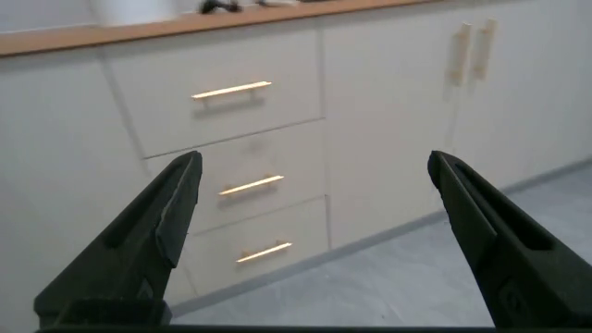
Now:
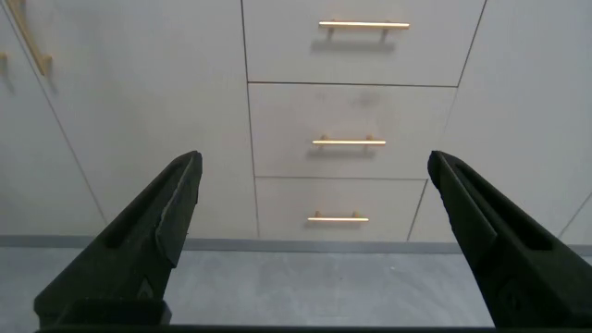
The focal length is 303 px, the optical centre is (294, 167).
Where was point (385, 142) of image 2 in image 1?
[282, 177]
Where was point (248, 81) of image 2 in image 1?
[143, 158]
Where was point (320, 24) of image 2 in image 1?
[194, 97]
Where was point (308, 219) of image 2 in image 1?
[237, 262]
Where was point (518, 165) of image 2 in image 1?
[389, 162]
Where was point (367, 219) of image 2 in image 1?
[290, 243]
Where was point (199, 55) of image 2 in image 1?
[85, 148]
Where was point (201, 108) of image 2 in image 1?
[101, 195]
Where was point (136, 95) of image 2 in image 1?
[24, 202]
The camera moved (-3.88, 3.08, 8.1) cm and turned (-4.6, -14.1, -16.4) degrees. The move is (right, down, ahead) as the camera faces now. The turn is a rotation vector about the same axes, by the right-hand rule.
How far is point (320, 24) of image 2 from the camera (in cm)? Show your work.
In image 1: (194, 97)
Lens distortion: small
With the camera's turn undone = (194, 97) rotated by (4.6, 14.1, 16.4) degrees = (296, 60)
Shift in y = 60 - 24 = 36 px
Pixels from centre = 60 - 167 = -107 px
Depth = (focal length * move down - pixels from centre * move ahead) / shift = (303 * 3.08 - (-107) * 8.1) / 36 = (933.24 - (-866.7)) / 36 = 1799.94 / 36 = 50.0 cm
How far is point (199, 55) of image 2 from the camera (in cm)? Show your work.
In image 1: (85, 148)
Lens distortion: small
With the camera's turn undone = (85, 148) rotated by (4.6, 14.1, 16.4) degrees = (193, 85)
Shift in y = 85 - 55 = 30 px
Pixels from centre = 85 - 167 = -82 px
Depth = (focal length * move down - pixels from centre * move ahead) / shift = (303 * 3.08 - (-82) * 8.1) / 30 = (933.24 - (-664.2)) / 30 = 1597.44 / 30 = 53.2 cm
